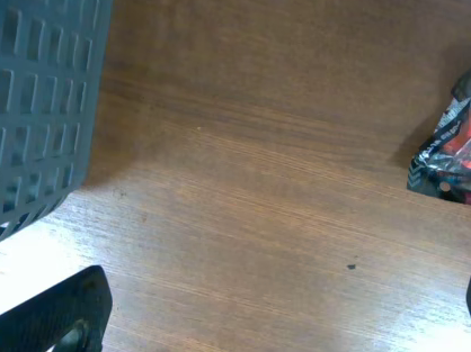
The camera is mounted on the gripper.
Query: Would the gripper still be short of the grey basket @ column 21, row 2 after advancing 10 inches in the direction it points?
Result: no
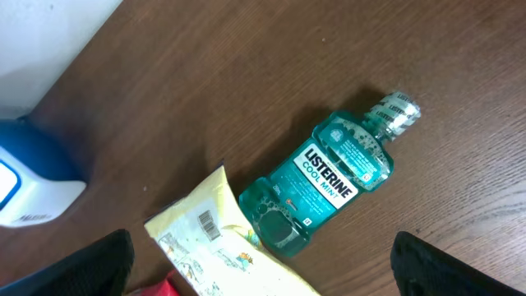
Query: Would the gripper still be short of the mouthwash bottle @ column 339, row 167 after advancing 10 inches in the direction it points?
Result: no
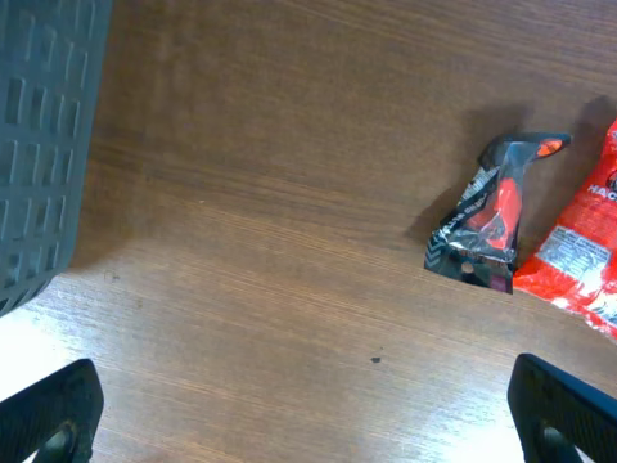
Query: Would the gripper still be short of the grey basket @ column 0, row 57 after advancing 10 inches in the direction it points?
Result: no
